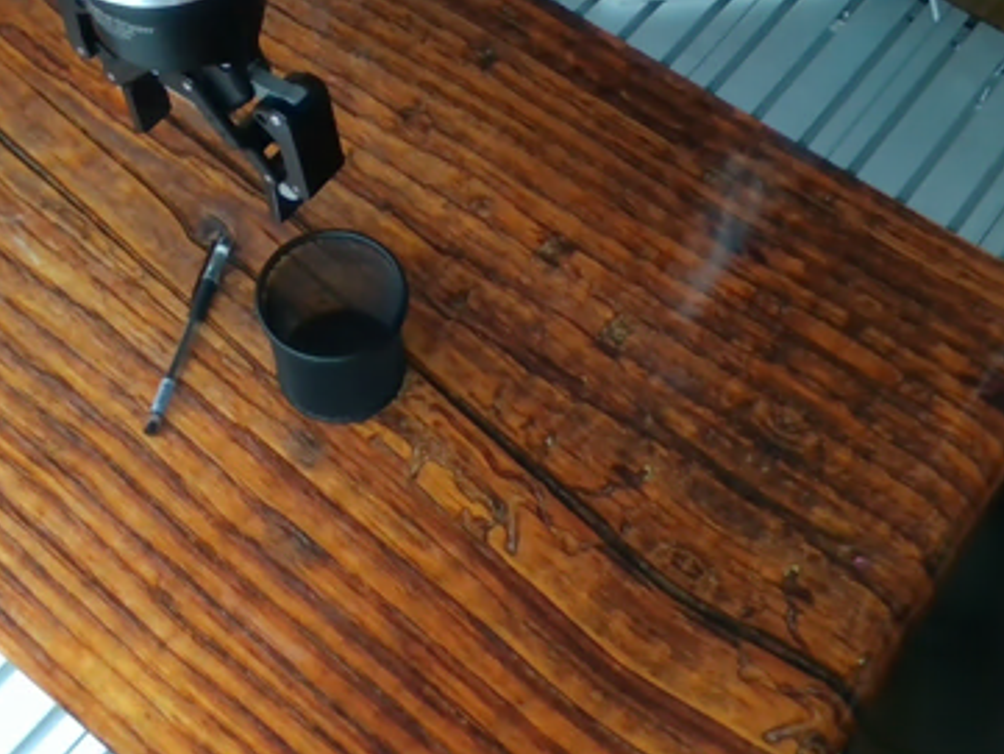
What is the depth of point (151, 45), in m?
0.516
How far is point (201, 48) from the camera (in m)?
0.522
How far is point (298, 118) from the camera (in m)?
0.544
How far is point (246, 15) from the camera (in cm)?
52.8
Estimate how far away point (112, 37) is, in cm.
52.2
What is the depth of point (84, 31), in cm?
60.4
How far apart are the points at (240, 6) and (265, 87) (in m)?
0.037
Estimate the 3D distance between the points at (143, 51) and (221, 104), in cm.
5.4
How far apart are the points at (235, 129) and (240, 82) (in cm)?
3.0
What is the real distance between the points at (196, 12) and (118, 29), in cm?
3.5
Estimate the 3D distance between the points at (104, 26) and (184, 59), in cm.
3.4
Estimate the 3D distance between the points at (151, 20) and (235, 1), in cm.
3.5
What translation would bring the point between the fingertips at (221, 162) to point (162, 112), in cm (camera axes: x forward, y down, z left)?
1.3, -2.7, 3.2
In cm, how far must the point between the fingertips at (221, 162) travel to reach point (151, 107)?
4.6
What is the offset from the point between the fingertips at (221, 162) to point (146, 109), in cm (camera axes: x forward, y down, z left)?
0.0, -2.7, 3.8
